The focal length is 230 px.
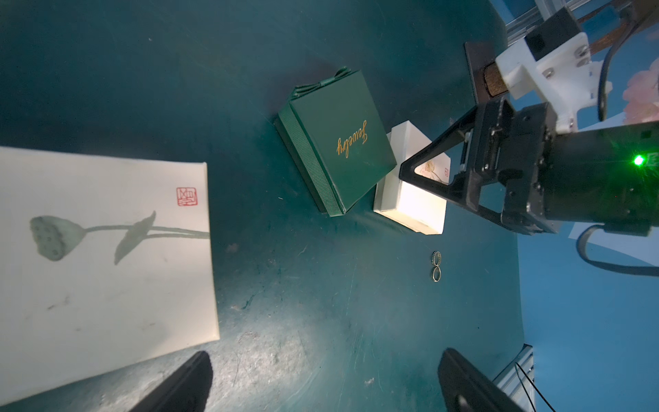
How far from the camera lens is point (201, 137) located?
0.494 ft

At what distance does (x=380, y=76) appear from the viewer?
0.851ft

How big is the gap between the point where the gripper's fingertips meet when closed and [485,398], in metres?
0.055

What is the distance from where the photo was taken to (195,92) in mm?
149

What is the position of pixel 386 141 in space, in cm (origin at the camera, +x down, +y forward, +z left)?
(-6.5, 20.9, -5.5)

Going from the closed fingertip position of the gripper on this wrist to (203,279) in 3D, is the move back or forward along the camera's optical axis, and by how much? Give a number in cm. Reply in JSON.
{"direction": "forward", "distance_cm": 2.3}

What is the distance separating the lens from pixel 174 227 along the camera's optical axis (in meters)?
0.111

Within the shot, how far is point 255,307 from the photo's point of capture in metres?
0.168

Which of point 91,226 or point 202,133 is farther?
point 202,133

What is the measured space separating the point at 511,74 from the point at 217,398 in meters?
0.299

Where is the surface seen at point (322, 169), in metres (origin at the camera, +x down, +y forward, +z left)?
(-0.033, 0.169, 0.002)

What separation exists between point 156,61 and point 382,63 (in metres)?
0.220

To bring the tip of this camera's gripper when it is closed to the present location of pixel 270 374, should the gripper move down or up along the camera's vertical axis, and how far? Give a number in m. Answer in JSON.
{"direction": "down", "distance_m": 0.058}

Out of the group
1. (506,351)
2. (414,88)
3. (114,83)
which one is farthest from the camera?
(506,351)

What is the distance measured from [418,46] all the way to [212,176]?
31.6cm

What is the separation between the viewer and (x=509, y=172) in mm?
147

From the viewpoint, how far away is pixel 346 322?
21.8 centimetres

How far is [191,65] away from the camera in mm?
148

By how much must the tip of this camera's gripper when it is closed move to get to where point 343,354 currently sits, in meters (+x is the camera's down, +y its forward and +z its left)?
(0.066, 0.118, -0.016)

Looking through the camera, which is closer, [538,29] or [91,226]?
[91,226]

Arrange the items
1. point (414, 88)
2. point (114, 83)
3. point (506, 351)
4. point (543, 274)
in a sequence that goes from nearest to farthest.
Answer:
point (114, 83) → point (414, 88) → point (506, 351) → point (543, 274)

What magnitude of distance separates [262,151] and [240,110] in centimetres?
3.0

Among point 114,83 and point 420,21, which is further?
point 420,21

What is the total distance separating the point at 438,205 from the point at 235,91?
0.217 m

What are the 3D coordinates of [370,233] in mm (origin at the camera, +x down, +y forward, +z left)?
(15, 240, -47)

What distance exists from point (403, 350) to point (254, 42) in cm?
31.6

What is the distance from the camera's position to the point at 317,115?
0.537 feet
